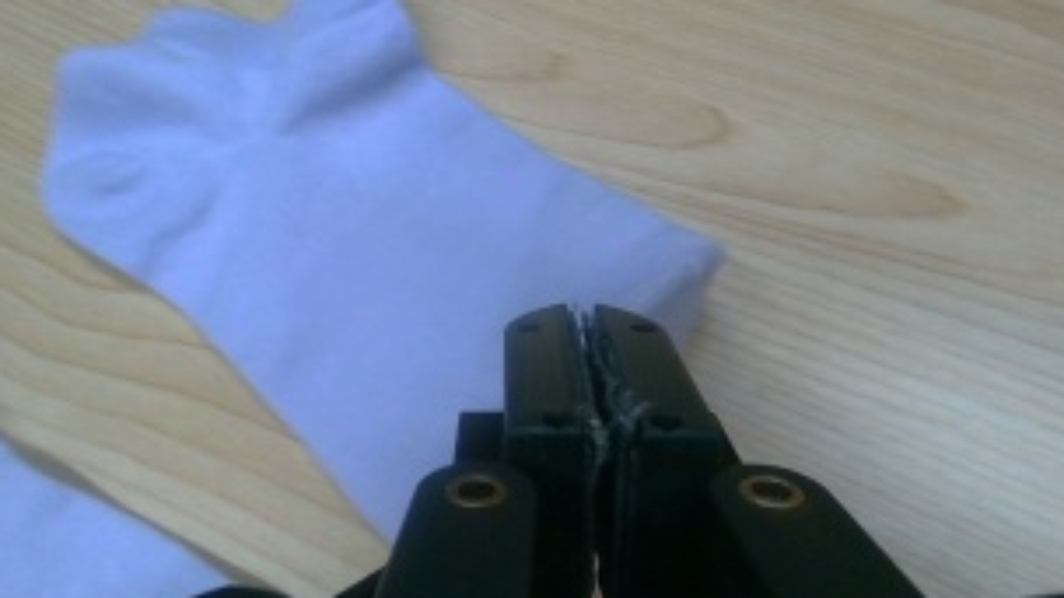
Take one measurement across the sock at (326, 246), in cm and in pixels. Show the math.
Real size ≈ 8.2 cm
Edges: (225, 355), (467, 98)
Apparent size = sqrt((467 - 225)^2 + (355 - 98)^2) = 353 px
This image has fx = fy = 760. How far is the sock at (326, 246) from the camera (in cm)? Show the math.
Distance from the camera = focal length * real size / apparent size = 760 * 8.2 / 353 = 17.7 cm
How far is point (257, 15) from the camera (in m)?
0.200
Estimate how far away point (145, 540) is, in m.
0.153
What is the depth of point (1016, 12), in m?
0.175
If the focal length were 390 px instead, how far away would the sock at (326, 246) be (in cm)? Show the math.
Distance from the camera = focal length * real size / apparent size = 390 * 8.2 / 353 = 9.1 cm
